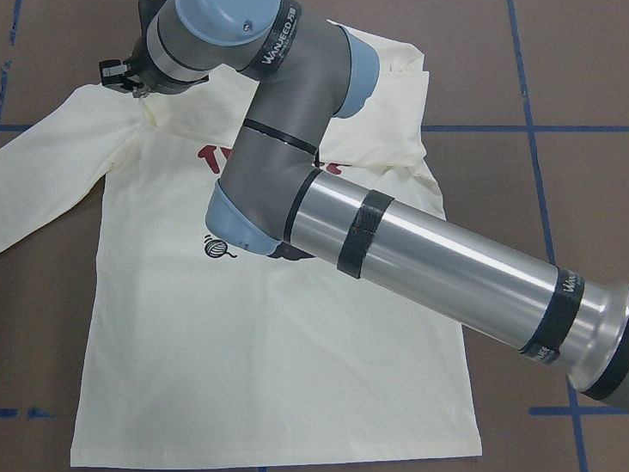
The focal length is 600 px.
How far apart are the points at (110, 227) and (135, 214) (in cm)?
3.9
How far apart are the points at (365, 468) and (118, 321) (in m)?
0.364
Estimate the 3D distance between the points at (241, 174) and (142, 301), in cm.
34.1
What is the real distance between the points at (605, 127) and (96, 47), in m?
0.790
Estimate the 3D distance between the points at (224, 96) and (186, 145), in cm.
9.8
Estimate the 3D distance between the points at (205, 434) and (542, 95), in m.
0.697
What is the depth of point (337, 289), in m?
0.812
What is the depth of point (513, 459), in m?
0.742
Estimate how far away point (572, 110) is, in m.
0.918
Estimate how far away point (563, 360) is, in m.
0.468
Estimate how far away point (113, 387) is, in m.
0.765
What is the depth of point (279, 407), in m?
0.759
